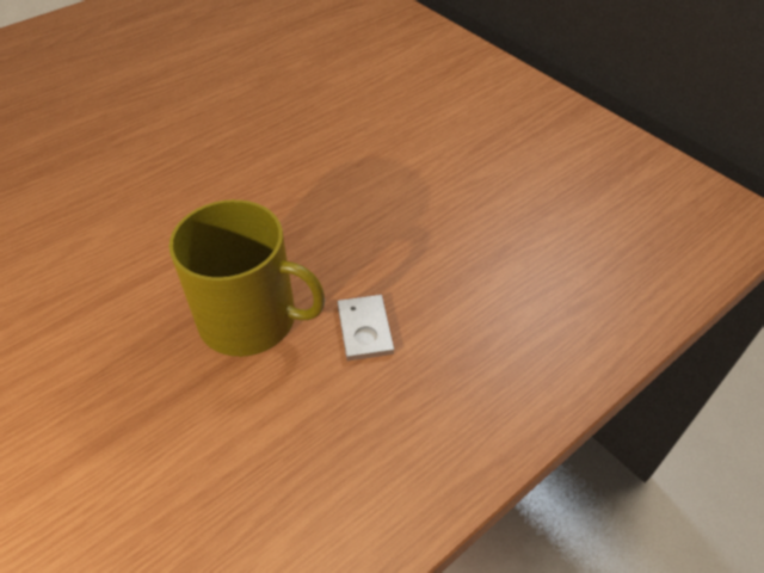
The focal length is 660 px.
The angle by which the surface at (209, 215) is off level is 90 deg.
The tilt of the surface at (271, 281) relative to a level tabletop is 90 deg.
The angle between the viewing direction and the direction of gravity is 40 deg.
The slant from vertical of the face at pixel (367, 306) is 90 deg.
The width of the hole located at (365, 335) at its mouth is 2.1cm.
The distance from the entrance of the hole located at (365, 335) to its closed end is 0.5cm.
